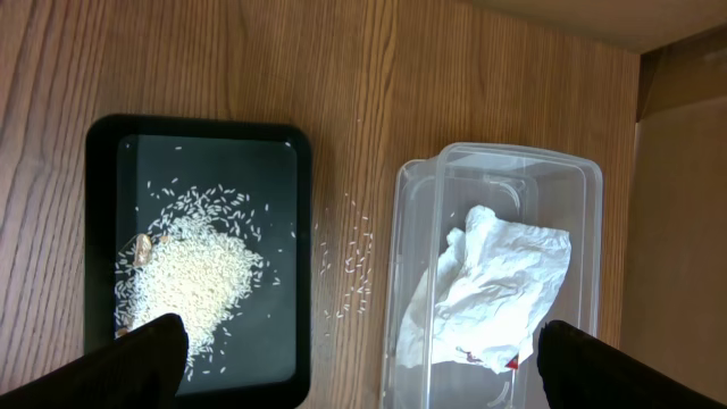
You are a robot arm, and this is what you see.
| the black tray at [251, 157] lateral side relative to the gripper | left |
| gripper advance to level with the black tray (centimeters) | 29 |
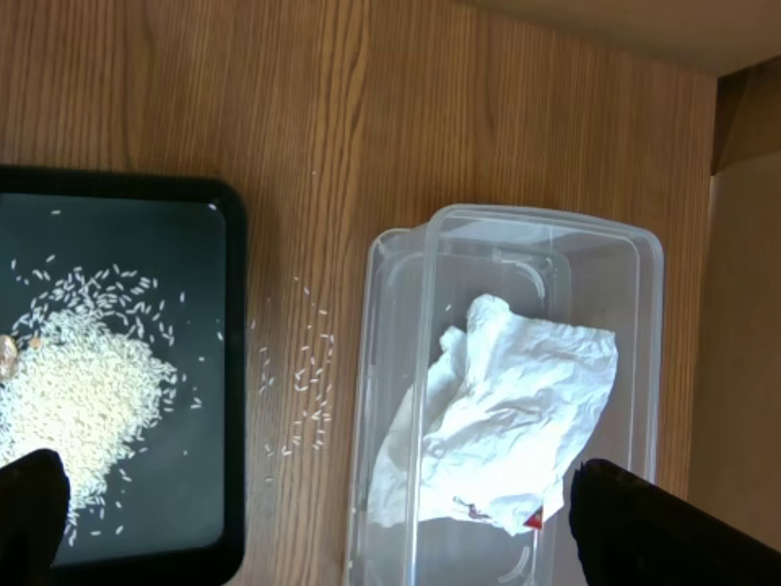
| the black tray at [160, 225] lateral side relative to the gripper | left |
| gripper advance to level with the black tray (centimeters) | 29 |
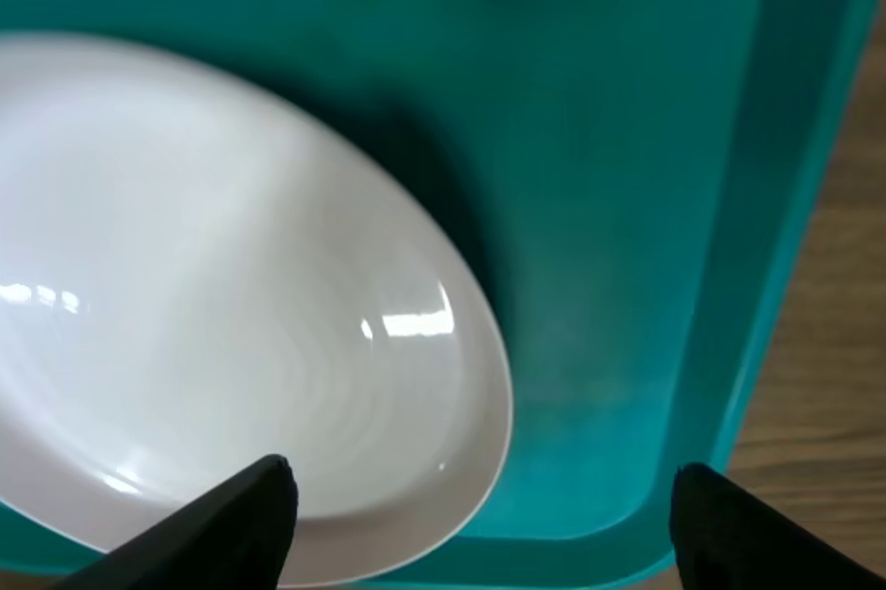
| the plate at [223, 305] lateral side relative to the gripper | left |
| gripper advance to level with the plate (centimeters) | 7 |
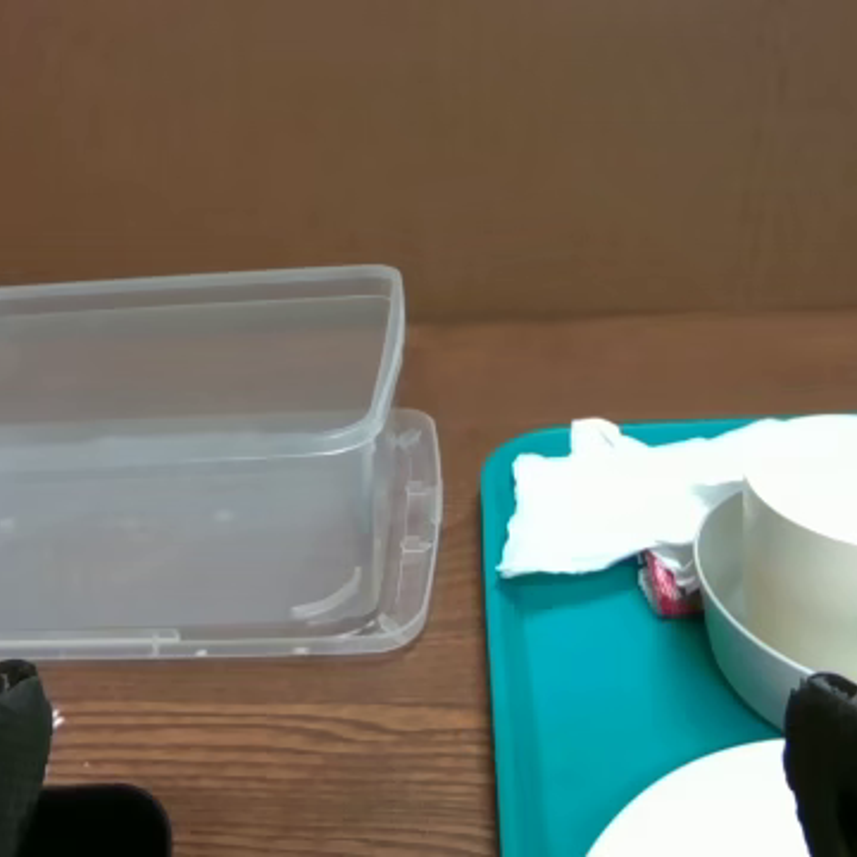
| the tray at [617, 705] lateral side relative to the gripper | right |
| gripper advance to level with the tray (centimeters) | 14 |
